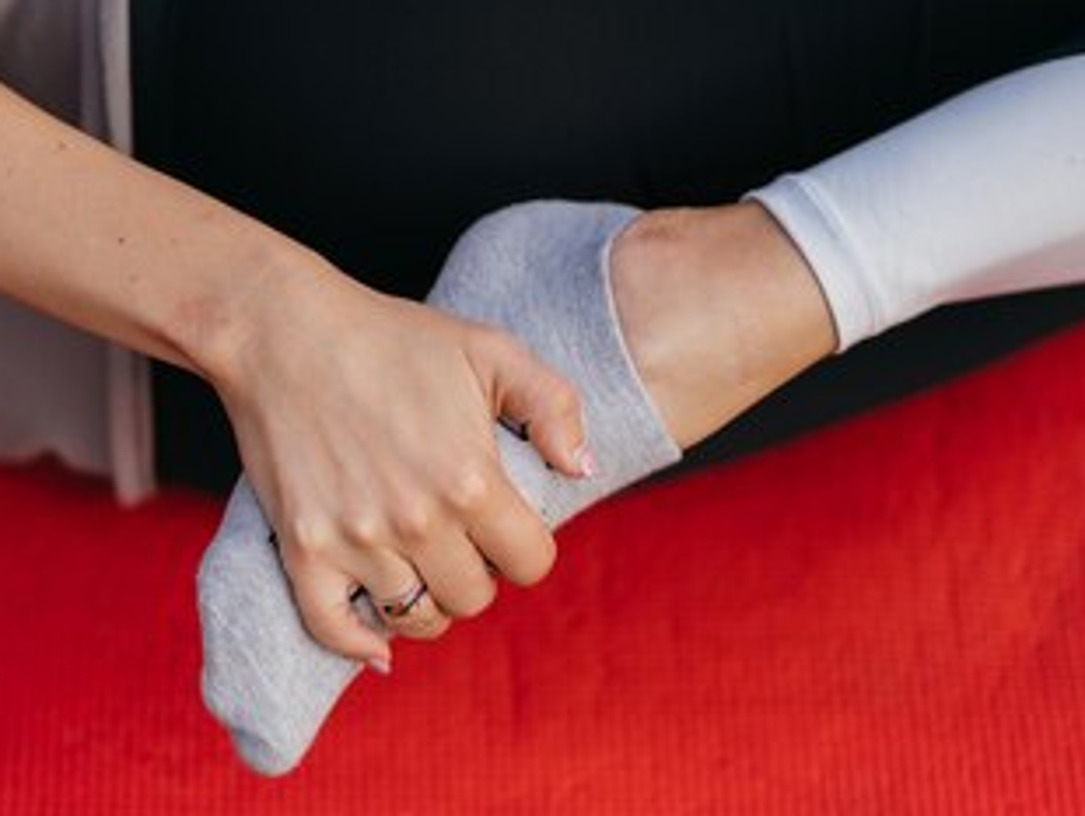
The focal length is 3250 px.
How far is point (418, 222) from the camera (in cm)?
114.7
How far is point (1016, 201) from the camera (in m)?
1.08
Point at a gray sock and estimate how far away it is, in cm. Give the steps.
Position in the image: (477, 285)
Edges: (218, 712), (631, 208)
Apparent size = √((631 - 218)² + (712 - 208)²) = 652 px
Actual size ≈ 21.7 cm
Distance from the camera = focal length × actual size / apparent size = 3250 × 21.7 / 652 = 108.2 cm
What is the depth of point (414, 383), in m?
1.06
